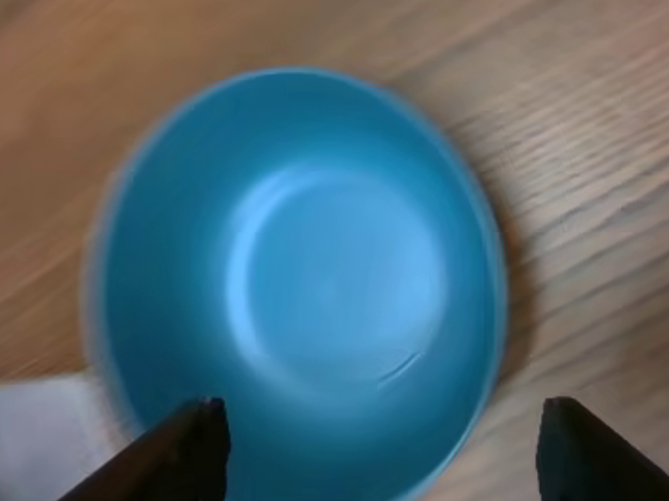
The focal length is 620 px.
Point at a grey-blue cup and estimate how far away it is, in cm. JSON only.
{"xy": [294, 294], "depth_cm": 28.0}
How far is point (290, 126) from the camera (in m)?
0.262
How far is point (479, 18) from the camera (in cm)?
26.8
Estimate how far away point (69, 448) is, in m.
0.317
